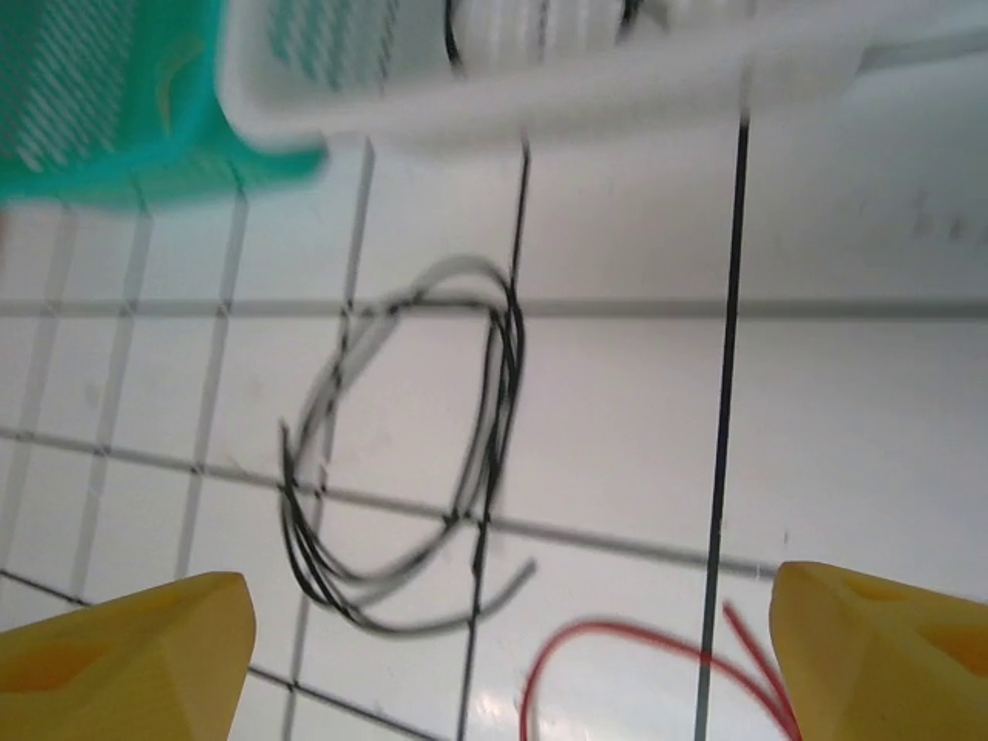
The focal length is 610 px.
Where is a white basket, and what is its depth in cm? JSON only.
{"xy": [314, 68], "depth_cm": 27.1}
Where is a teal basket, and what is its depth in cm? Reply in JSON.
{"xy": [111, 116], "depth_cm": 44.3}
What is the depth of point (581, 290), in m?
0.275
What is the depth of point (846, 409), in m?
0.221
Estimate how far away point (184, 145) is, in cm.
25.7
